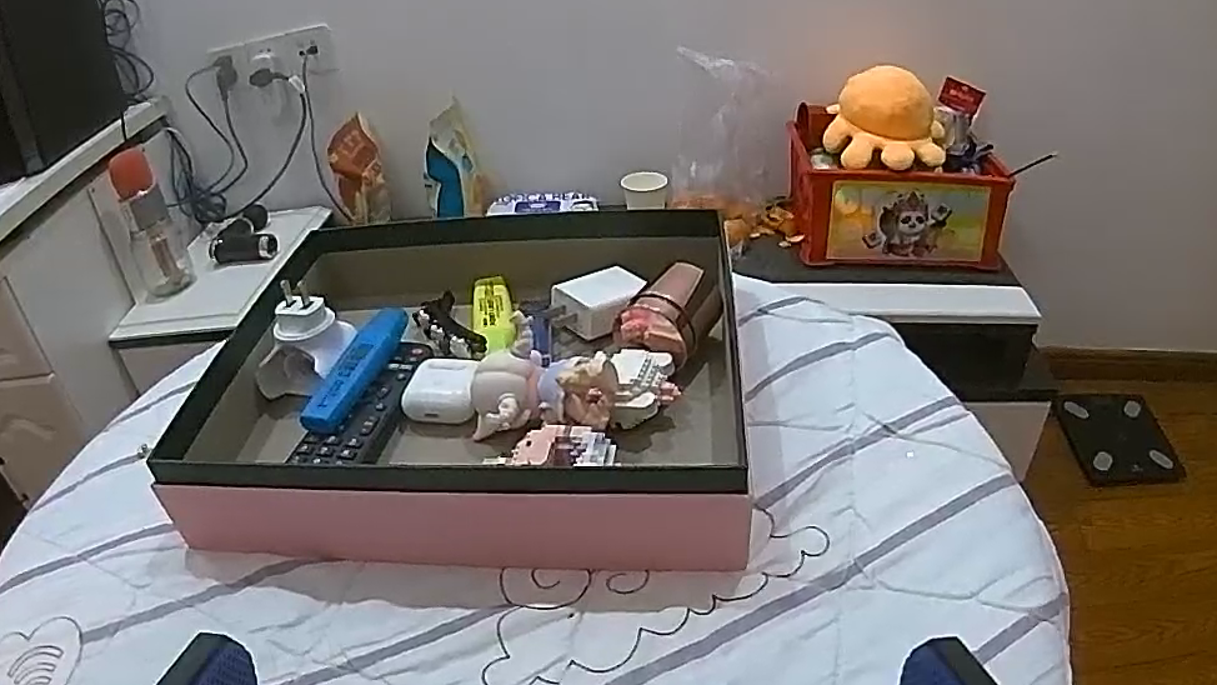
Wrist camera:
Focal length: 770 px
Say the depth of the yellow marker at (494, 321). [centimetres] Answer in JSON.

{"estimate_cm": 45.9}

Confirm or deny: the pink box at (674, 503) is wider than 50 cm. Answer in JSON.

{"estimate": false}

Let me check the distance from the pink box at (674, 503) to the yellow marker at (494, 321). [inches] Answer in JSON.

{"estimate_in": 7.9}

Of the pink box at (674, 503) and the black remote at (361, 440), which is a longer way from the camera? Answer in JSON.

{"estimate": "black remote"}

